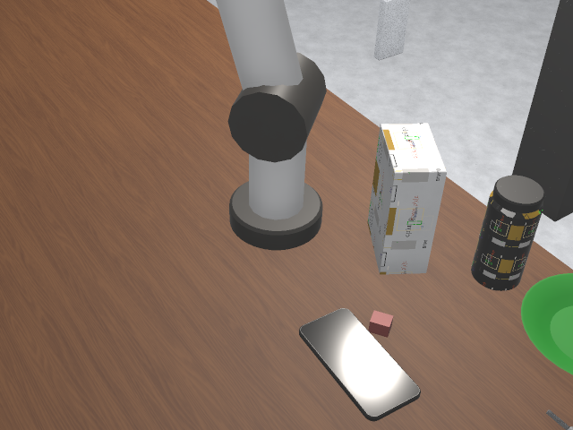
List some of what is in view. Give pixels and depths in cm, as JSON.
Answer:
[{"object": "box", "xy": [405, 197], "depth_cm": 93.3}, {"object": "jar", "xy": [508, 232], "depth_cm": 93.0}]

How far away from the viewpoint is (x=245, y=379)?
87.9 centimetres

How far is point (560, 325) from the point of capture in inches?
37.46

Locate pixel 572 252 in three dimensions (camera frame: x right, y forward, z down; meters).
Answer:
(0.833, 2.232, 0.108)

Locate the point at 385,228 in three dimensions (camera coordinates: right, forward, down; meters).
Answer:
(0.125, 0.970, 0.018)

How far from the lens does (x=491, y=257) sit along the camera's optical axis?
0.965m

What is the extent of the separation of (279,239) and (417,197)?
20.1 centimetres

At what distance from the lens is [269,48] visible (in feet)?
2.910

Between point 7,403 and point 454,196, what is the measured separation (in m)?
0.679

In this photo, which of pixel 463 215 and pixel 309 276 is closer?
pixel 309 276

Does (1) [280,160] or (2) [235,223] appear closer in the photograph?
(1) [280,160]

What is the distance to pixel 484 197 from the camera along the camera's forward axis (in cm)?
241.6

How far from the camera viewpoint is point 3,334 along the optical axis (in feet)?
3.014

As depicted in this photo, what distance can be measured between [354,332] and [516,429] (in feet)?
0.696

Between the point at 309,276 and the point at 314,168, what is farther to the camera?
the point at 314,168

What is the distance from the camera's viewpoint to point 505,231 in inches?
36.65

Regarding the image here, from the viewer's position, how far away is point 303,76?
37.30 inches

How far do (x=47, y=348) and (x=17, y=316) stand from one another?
2.72 inches
